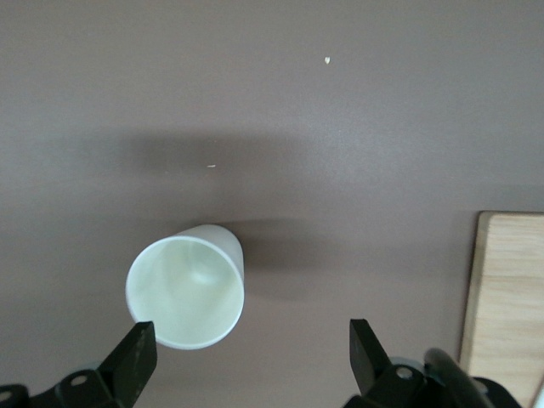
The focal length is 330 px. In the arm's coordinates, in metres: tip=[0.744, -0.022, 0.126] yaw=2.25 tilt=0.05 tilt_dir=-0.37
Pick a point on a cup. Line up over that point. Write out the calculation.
Cup: pixel (185, 278)
Going straight down, the gripper lands at: (266, 253)
Gap right in the picture ≈ -0.065 m
Gap up in the picture ≈ -0.015 m
Picture right, in the arm's axes = (cos(yaw), sin(yaw)) = (cos(2.25), sin(2.25)) = (-0.628, 0.778)
Picture up, in the arm's axes = (-sin(yaw), cos(yaw)) = (-0.778, -0.628)
Move = gap right × picture right + gap up × picture up = -0.065 × (-0.628, 0.778) + (-0.015) × (-0.778, -0.628) = (0.052, -0.041) m
New position = tip + move = (0.744, -0.022) + (0.052, -0.041) = (0.796, -0.063) m
Distance to move = √(0.052² + (-0.041)²) = 0.066 m
Lined up before the move (within 0.02 m)? 0.066 ≥ 0.02, so no
